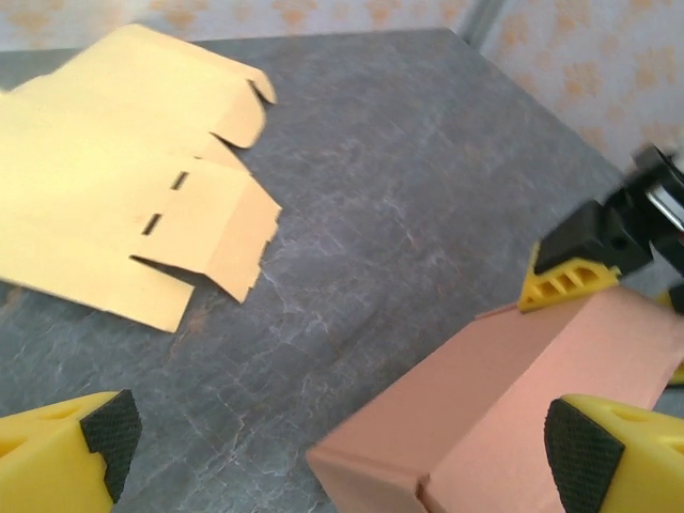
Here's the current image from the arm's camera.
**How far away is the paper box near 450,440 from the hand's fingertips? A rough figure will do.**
3 in

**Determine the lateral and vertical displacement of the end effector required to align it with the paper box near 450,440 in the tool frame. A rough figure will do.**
right by 2 in; down by 2 in

